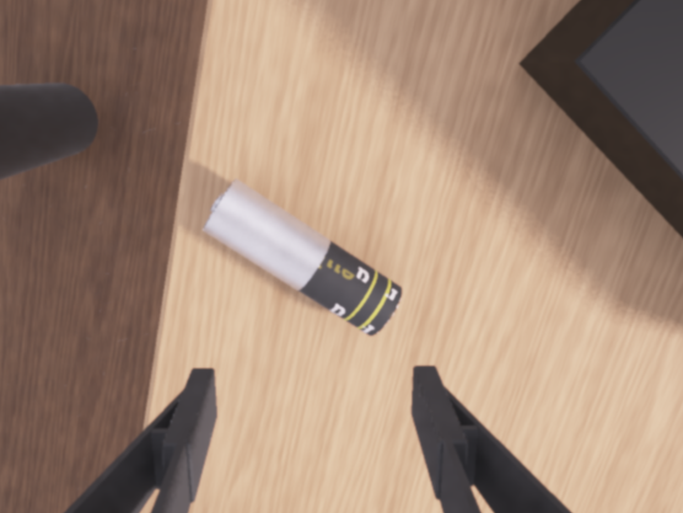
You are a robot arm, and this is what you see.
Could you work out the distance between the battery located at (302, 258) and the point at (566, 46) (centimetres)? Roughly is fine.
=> 10 centimetres
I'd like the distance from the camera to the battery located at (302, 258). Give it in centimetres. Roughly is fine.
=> 21 centimetres
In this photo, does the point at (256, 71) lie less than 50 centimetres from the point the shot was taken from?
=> yes
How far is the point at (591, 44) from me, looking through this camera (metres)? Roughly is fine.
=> 0.17 metres
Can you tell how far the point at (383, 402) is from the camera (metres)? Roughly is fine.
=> 0.25 metres
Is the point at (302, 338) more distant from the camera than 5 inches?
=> yes
